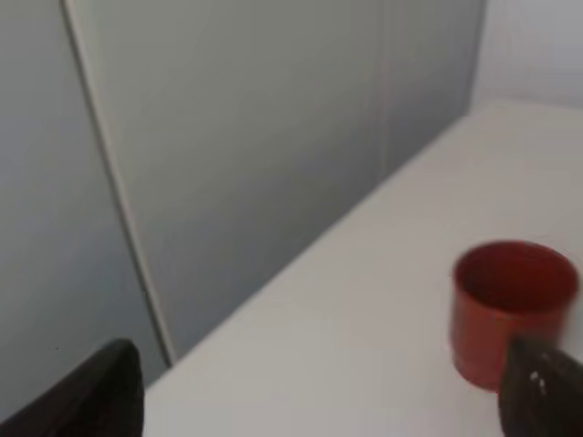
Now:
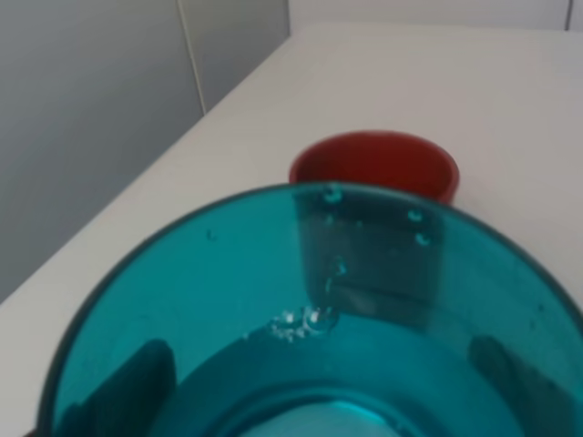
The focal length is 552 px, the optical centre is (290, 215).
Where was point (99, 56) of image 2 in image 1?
[293, 124]
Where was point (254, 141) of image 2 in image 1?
[405, 203]
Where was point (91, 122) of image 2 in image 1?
[281, 172]
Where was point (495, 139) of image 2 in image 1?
out of view
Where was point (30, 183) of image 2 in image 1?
[236, 216]
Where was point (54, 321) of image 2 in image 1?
[260, 328]
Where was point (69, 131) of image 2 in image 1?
[266, 179]
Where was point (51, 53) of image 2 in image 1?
[263, 124]
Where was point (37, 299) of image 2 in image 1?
[248, 310]
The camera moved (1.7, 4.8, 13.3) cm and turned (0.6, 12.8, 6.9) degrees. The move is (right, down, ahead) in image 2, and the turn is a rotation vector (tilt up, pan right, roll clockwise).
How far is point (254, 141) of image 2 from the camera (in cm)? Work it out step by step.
Same point in image 1: (405, 203)
Lens distortion: small
With the camera's turn undone = (405, 203) rotated by (-0.6, -12.8, -6.9) degrees = (278, 203)
Parallax in y = 203 - 141 = 62 px
Pixels from centre = 203 - 215 = -12 px
Depth = (focal length * move down - pixels from centre * move ahead) / parallax = (552 * 4.8 - (-12) * 13.3) / 62 = (2649.6 - (-159.6)) / 62 = 2809.2 / 62 = 45.3 cm
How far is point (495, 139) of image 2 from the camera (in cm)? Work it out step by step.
Same point in image 1: out of view, so can't triangulate
Estimated depth ≈ 43.4 cm
